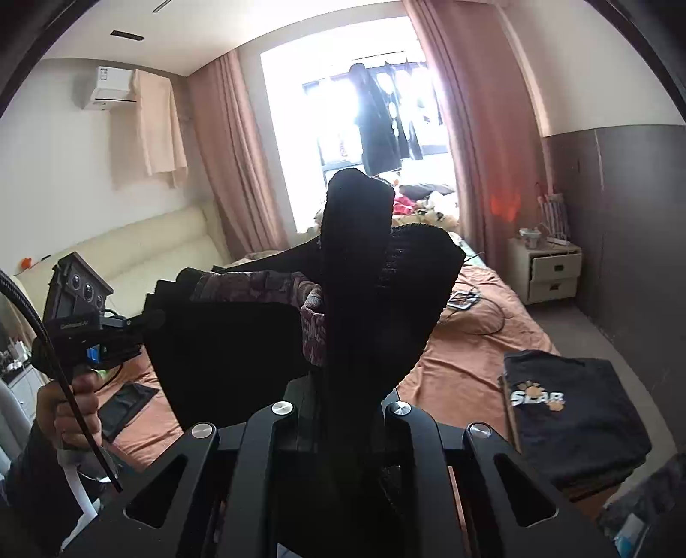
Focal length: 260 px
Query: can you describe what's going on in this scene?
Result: it's a bedroom seen through a wide, fisheye-like view, with a big bed, a bright window with clothes hanging in front of it, and a small set of drawers by the wall. a gripper in the foreground is holding up a dark piece of fabric, and a hand on the left is gripping another handheld device.
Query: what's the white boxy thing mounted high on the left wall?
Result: an air conditioner
Query: Guess how far the spot seen at (129,244) is from the lens. I need it in meters.
Result: Depth: 1.21 m.
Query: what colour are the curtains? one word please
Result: pink
Query: The cloth seen at (360,257) is how far from the cream nightstand seen at (553,270)? I need it in meters.
Result: approx 1.81 m
